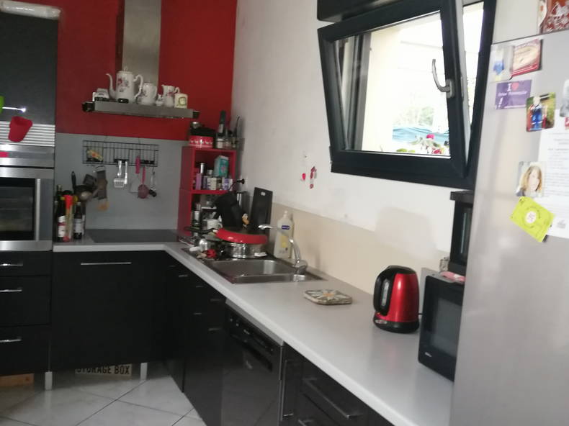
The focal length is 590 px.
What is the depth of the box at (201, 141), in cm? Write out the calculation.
Edges: (188, 140), (213, 143)
Actual size ≈ 17.4 cm
Size in pixels = √((213 - 188)² + (143 - 140)²) = 25 px
Depth = focal length · actual size / size in pixels = 590 · 17.4 / 25 = 410.6 cm
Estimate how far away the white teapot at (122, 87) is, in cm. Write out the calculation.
Edges: (108, 85), (142, 85)
Actual size ≈ 20.6 cm
Size in pixels = 142 - 108 = 34 px
Depth = focal length · actual size / size in pixels = 590 · 20.6 / 34 = 357.5 cm
